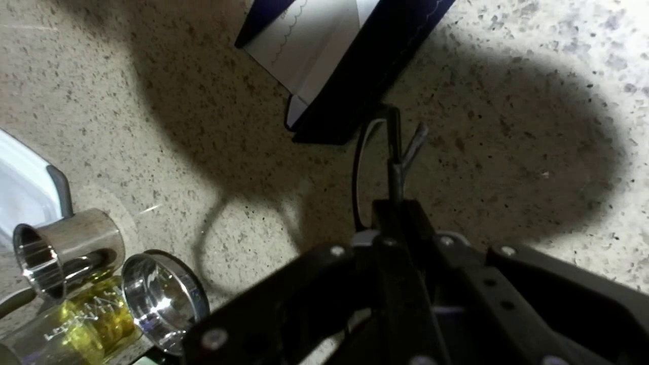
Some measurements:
What is the distance between the camera and pixel (219, 58), in inches?
Approximately 13.2 inches

depth from camera for pixel (261, 39)
(Unit: inches)
Approximately 12.0 inches

What's the z-distance of pixel (440, 72) from the camera, in inches?
Approximately 9.8 inches

So how far away from us is pixel (438, 74) in this picture, in inches?
Approximately 9.8 inches

Camera-to-pixel (551, 258) range, in inches?
Approximately 4.6 inches

